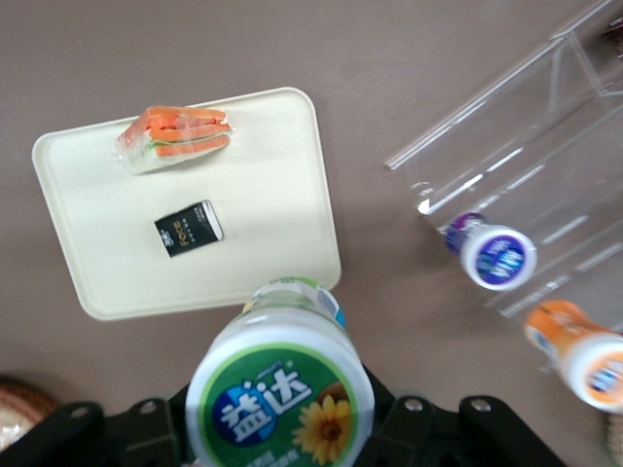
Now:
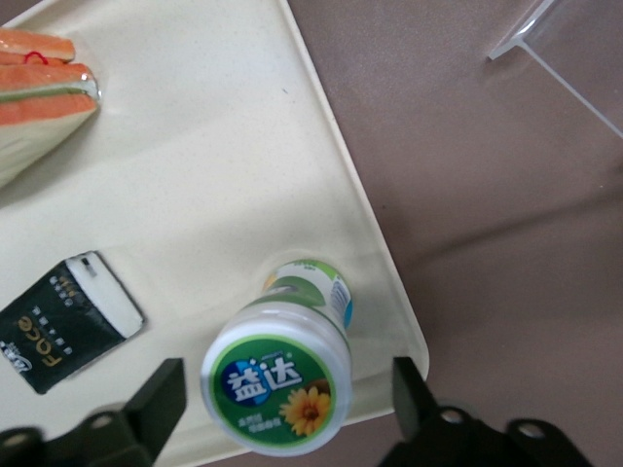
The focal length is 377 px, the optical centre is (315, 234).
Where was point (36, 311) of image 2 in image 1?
[184, 220]
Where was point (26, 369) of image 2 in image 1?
[170, 244]
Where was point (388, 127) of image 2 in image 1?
[344, 180]
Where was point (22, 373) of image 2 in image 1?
[167, 246]
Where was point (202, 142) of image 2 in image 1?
[269, 167]
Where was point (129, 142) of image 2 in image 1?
[238, 159]
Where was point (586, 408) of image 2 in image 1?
[396, 307]
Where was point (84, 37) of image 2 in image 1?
[231, 112]
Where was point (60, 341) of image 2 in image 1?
[191, 235]
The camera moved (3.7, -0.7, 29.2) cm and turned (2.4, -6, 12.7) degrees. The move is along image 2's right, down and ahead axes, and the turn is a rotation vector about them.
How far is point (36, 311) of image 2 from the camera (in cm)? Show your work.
In image 1: (184, 220)
Lens distortion: small
Corrected for the turn = (184, 220) rotated by (-2.4, 6, -12.7) degrees = (228, 260)
Parallax in x = 228 - 36 = 192 px
Pixels from centre = 228 - 315 = -87 px
Depth = (focal length * move right - pixels from centre * move ahead) / parallax = (377 * 3.7 - (-87) * 29.2) / 192 = (1394.9 - (-2540.4)) / 192 = 3935.3 / 192 = 20.5 cm
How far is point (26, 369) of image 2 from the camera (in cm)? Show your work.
In image 1: (170, 244)
Lens distortion: small
Corrected for the turn = (170, 244) rotated by (-2.4, 6, -12.7) degrees = (220, 286)
Parallax in x = 220 - 26 = 194 px
Pixels from centre = 220 - 315 = -95 px
Depth = (focal length * move right - pixels from centre * move ahead) / parallax = (377 * 3.7 - (-95) * 29.2) / 194 = (1394.9 - (-2774)) / 194 = 4168.9 / 194 = 21.5 cm
